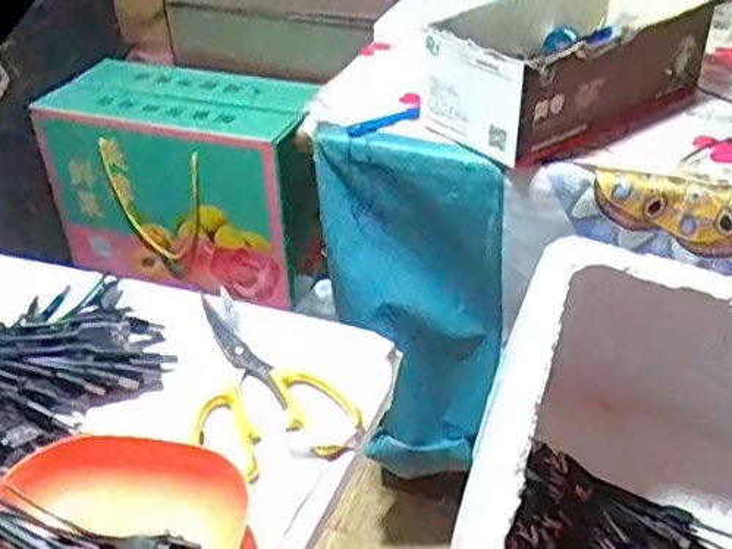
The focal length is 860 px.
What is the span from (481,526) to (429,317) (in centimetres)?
33.3

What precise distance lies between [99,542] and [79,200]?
70.9 centimetres

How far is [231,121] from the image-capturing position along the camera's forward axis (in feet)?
3.15

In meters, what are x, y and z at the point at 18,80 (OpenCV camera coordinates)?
(-0.412, -0.230, 1.020)

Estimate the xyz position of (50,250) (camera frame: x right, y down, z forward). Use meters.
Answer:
(-0.402, -0.031, 1.097)

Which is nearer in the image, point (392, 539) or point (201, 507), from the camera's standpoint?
point (201, 507)

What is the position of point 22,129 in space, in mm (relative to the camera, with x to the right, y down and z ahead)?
(-410, -172, 1028)

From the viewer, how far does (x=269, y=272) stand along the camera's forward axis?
1029 mm

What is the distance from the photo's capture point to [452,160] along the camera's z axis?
0.74 m

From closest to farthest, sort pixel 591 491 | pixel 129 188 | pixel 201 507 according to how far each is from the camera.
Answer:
pixel 201 507 → pixel 591 491 → pixel 129 188

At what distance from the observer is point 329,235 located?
85.0cm

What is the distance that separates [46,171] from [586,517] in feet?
2.51

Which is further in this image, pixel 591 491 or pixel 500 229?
pixel 500 229

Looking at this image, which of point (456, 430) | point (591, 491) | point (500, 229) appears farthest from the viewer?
point (456, 430)

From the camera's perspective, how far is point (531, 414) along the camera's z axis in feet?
1.85

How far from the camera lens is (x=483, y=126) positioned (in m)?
0.72

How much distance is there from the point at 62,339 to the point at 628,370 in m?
0.45

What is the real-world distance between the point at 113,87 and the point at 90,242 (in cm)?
20.0

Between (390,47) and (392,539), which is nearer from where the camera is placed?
(390,47)

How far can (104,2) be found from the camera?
108.9cm

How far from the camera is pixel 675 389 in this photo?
2.351 ft

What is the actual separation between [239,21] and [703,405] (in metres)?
0.69

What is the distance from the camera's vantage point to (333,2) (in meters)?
0.97
